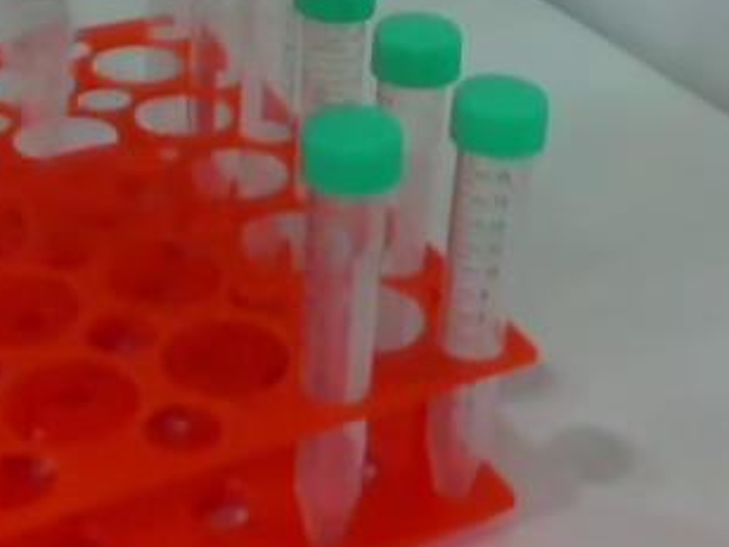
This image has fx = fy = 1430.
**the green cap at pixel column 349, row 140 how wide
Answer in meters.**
Around 0.021 meters.

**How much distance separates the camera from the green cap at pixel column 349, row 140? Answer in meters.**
Around 0.303 meters.

